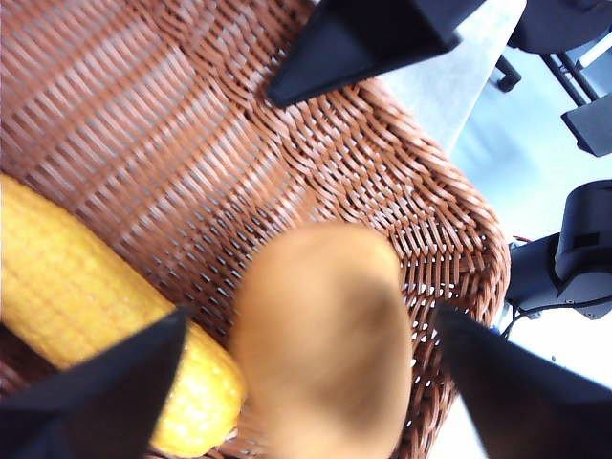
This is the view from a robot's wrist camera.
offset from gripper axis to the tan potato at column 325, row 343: right 0 centimetres; down 3 centimetres
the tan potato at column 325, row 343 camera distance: 17 centimetres
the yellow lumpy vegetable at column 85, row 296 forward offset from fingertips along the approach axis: 4 centimetres
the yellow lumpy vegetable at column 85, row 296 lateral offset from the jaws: left 9 centimetres
